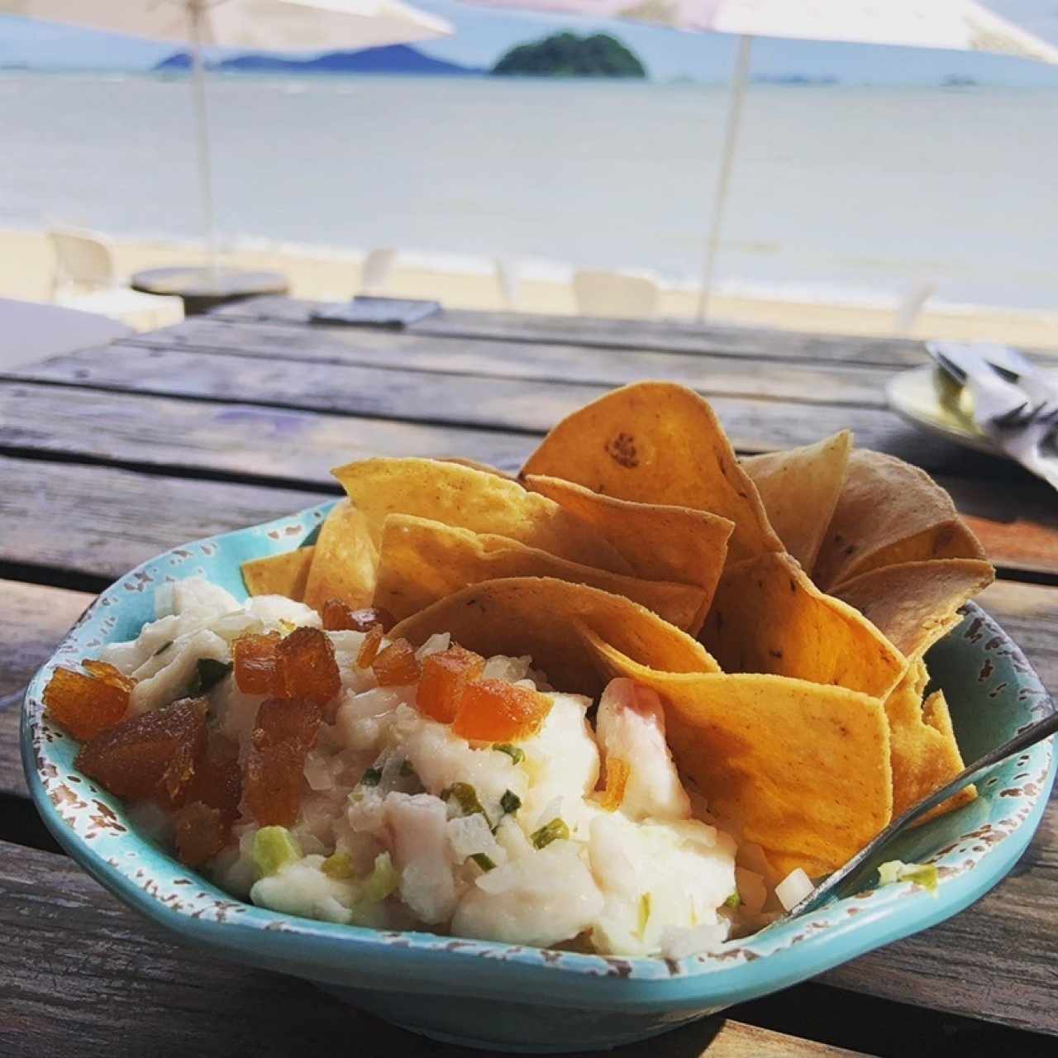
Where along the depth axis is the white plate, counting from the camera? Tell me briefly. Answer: The white plate sits 103.5 cm from the camera.
